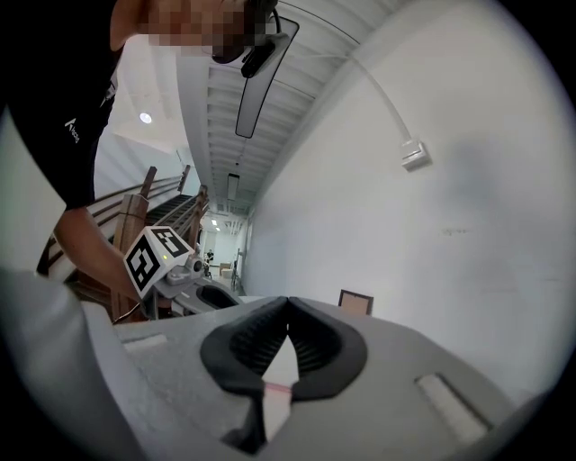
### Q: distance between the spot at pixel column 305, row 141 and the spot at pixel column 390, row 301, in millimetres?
1484 mm

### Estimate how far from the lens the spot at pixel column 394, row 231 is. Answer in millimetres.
414 mm

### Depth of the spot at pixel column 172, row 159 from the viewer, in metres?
3.437 m

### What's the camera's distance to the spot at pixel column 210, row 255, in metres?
4.493 m

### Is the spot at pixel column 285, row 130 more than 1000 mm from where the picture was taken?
yes

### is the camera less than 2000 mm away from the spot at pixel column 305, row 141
yes

